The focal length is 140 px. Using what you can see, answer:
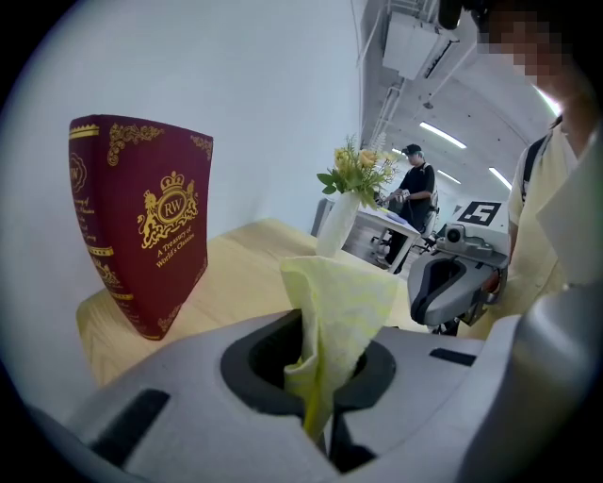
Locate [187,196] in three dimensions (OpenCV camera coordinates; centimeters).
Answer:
(-13.4, -5.3, 13.9)

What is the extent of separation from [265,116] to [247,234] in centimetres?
33.7

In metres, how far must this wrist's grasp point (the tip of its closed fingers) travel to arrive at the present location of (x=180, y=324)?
0.182

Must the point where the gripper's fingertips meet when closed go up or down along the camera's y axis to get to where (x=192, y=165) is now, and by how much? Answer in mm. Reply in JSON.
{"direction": "up", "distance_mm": 140}

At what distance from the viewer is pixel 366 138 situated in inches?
125.10

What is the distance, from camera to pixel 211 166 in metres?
0.248

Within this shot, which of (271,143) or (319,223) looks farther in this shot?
(319,223)

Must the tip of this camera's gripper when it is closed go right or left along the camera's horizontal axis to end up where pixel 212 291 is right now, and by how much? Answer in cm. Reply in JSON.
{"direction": "left", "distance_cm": 15.4}

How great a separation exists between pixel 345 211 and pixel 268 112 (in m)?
0.348

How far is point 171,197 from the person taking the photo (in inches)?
4.34

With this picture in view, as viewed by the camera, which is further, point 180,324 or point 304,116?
point 304,116

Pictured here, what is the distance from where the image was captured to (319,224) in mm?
1556

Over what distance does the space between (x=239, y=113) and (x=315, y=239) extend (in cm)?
44.2

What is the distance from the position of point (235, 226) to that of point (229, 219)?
0.122 ft

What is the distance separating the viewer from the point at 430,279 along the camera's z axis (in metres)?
0.119

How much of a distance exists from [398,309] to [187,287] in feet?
1.486

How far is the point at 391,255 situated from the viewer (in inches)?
70.35

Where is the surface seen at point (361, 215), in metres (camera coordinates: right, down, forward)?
(0.597, -0.253, 1.326)

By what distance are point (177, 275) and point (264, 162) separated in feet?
1.278

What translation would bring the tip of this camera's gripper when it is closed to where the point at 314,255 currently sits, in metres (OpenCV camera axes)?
(0.032, -0.012, 0.310)

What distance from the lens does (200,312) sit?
16.9 centimetres

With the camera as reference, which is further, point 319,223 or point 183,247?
point 319,223

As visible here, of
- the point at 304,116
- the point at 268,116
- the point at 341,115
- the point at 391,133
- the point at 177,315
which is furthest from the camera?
the point at 391,133

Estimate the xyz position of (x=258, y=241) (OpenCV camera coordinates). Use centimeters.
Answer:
(-11.8, -0.1, 38.8)

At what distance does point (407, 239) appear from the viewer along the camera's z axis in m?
1.216

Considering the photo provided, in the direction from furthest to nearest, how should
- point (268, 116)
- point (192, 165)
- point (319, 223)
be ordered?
point (319, 223) > point (268, 116) > point (192, 165)

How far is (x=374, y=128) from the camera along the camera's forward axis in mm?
2951
